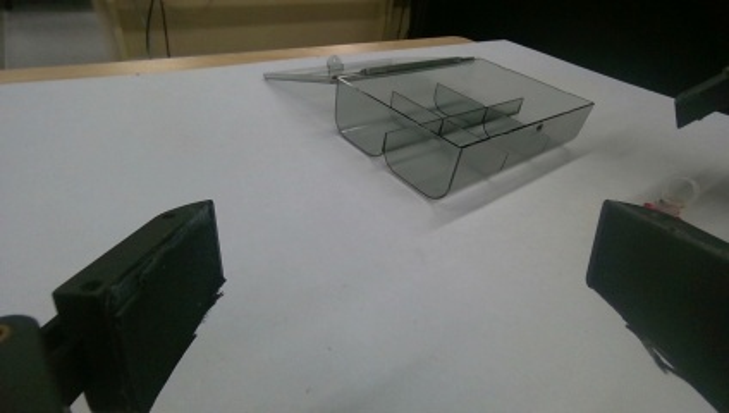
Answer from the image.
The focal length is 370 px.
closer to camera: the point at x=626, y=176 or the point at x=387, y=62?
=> the point at x=626, y=176
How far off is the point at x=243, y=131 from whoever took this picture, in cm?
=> about 28.9 centimetres
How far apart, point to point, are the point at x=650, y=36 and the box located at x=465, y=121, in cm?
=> about 86.4 centimetres
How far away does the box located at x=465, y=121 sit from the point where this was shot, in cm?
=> about 31.0 centimetres
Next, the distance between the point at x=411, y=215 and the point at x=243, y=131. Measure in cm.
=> about 15.0 centimetres
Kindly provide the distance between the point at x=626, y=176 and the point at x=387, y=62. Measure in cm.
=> about 29.7 centimetres
